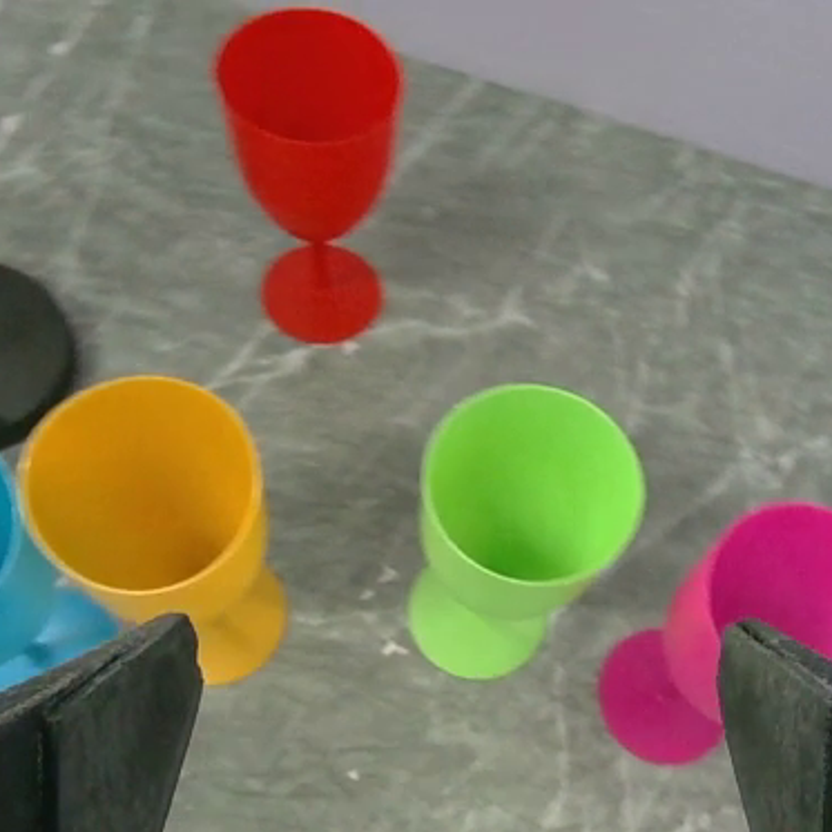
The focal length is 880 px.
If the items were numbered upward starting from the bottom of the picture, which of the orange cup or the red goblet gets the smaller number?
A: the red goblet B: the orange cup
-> B
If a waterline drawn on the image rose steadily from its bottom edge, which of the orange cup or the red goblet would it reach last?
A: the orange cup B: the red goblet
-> B
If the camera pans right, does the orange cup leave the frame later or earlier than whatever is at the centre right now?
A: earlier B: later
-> A
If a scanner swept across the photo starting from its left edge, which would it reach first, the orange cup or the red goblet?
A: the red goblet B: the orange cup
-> B
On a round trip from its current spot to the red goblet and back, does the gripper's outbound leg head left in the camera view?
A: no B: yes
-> B
